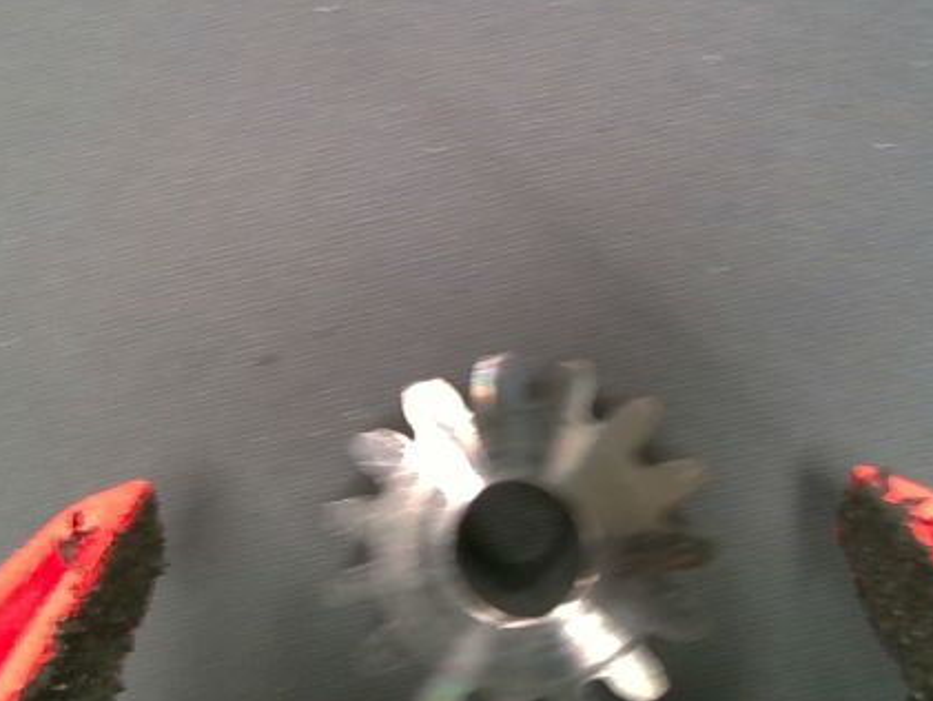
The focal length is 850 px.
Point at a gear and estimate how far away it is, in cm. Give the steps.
Location: (524, 540)
Opposite edges: (366, 563), (693, 535)
Apparent size = √((693 - 366)² + (563 - 535)²) = 328 px
Real size ≈ 3.6 cm
Depth = focal length · real size / apparent size = 850 · 3.6 / 328 = 9.3 cm
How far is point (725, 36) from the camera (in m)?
0.12
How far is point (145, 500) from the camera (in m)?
0.10
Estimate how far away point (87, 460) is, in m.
0.11
